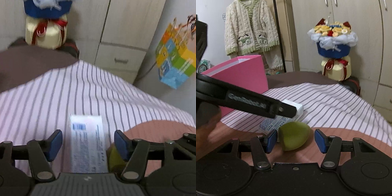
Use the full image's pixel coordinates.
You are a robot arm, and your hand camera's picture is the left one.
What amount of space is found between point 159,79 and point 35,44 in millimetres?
562

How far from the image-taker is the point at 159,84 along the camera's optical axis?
2.730 feet

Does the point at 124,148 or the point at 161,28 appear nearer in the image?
the point at 124,148

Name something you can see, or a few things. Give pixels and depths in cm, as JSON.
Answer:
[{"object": "striped sheet", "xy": [65, 103], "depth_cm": 21.9}]

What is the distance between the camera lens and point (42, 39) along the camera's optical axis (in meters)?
0.546

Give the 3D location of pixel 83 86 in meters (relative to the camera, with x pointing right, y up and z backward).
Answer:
(-0.026, 0.022, -0.264)

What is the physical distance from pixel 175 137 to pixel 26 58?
1.118 feet

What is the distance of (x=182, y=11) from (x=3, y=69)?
2.801ft

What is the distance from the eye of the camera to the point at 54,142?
115 millimetres

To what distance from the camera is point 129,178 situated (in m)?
0.058

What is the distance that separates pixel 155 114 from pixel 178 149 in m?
0.190

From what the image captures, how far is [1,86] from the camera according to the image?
0.691 feet

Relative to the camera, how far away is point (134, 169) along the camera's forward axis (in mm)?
64

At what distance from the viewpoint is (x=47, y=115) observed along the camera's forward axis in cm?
19.4

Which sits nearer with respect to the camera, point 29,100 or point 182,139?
point 182,139

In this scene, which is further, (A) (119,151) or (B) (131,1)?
(B) (131,1)

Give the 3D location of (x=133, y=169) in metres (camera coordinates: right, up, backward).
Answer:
(0.017, -0.035, -0.064)

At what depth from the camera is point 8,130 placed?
0.533 feet
